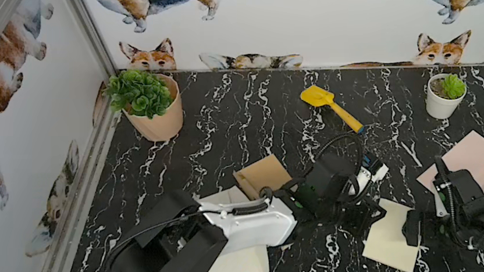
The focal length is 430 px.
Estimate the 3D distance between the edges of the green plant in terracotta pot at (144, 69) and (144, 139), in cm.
17.3
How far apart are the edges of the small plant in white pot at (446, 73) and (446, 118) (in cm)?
12.1
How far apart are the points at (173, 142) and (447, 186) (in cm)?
67.7
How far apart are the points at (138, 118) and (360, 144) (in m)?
0.528
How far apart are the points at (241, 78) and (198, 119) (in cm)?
17.6
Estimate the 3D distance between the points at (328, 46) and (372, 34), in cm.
12.7
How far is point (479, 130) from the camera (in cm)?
110.0
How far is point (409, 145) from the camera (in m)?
1.079
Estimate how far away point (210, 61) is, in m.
1.257
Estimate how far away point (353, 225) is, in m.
0.791
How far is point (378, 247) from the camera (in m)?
0.906
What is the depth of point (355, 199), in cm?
75.1
